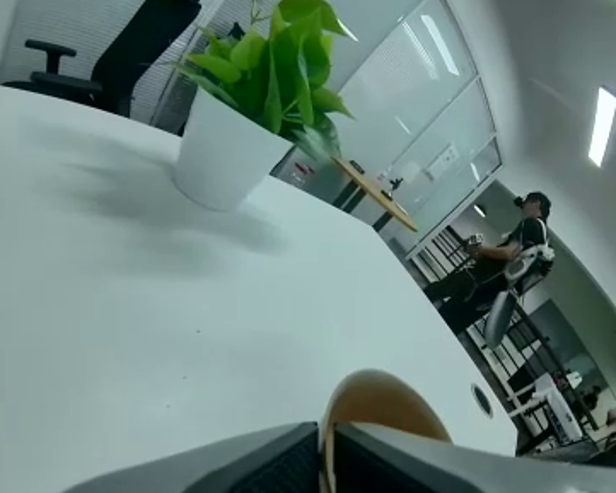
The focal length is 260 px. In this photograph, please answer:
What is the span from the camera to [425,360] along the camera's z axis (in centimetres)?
30.2

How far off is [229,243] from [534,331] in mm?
4246

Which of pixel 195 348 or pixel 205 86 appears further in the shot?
pixel 205 86

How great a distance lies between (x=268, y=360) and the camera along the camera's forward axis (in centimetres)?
16.0

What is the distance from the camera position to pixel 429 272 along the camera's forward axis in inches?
153.84

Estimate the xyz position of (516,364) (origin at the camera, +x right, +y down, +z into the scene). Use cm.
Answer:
(293.6, 154.2, 271.6)

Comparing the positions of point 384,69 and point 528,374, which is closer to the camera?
point 384,69

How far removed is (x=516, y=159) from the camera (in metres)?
3.216

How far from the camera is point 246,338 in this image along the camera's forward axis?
0.164 m

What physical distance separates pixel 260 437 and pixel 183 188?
23.9 centimetres

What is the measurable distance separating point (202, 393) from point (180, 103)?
1.883 meters

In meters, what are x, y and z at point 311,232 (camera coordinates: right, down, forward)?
(0.005, -0.020, 0.378)

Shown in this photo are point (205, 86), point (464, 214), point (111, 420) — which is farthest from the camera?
point (464, 214)

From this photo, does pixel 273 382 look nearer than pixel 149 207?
Yes

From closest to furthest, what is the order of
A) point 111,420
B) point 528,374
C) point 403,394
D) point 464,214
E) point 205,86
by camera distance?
point 111,420, point 403,394, point 205,86, point 528,374, point 464,214

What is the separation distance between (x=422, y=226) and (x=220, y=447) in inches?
155.32

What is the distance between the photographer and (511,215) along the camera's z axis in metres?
3.261

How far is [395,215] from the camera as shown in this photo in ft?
5.758

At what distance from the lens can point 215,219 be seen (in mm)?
251

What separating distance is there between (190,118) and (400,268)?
496 mm

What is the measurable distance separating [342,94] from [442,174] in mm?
1791

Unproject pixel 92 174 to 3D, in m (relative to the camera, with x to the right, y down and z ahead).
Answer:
(-0.183, -0.068, 0.188)

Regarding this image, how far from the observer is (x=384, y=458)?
0.060m
